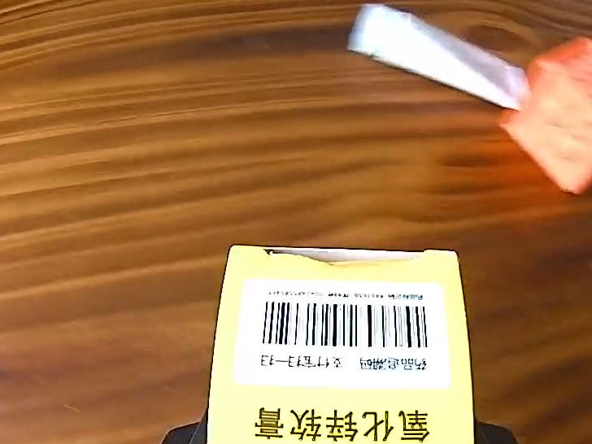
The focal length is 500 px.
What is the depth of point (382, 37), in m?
0.24
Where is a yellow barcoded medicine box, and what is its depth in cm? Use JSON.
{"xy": [341, 359], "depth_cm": 8.7}
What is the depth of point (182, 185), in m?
0.20
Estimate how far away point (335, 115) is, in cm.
23.4
